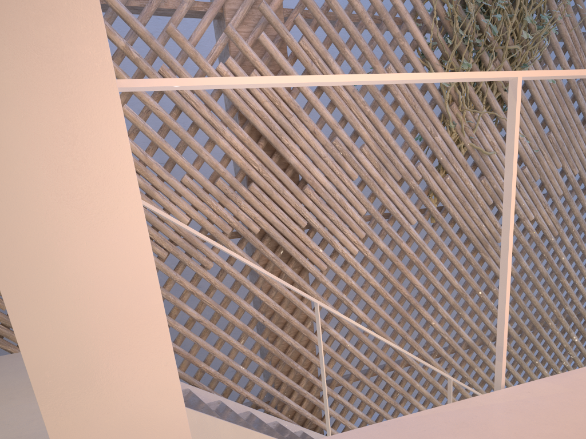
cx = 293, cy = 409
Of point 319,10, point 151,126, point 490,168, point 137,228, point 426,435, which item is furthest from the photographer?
point 151,126

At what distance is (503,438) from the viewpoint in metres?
0.68

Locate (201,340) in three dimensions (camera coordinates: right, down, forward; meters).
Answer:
(-0.38, -0.28, 1.96)

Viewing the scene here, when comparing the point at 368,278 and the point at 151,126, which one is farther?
the point at 151,126

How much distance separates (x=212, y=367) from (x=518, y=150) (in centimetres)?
239

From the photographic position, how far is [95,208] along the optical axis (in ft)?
1.51

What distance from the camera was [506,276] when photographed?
79 cm

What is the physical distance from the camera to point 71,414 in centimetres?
51

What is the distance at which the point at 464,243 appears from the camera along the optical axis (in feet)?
8.35

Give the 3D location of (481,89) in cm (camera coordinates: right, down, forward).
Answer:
(90, -153, 226)

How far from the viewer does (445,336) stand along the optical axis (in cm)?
258

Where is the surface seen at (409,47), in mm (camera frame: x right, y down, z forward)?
(497, -1542, 2010)

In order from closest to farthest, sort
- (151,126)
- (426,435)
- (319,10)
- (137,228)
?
1. (137,228)
2. (426,435)
3. (319,10)
4. (151,126)

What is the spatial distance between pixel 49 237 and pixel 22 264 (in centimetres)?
4

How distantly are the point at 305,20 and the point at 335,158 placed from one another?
48 cm

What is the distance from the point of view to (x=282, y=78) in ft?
1.88

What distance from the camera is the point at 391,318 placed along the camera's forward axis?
238cm

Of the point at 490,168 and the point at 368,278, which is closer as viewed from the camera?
the point at 368,278

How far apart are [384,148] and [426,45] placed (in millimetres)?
456

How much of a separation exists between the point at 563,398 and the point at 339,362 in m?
1.56

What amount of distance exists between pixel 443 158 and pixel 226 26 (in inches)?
43.6

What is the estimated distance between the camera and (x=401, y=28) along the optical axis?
204 centimetres

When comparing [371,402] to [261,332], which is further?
[371,402]
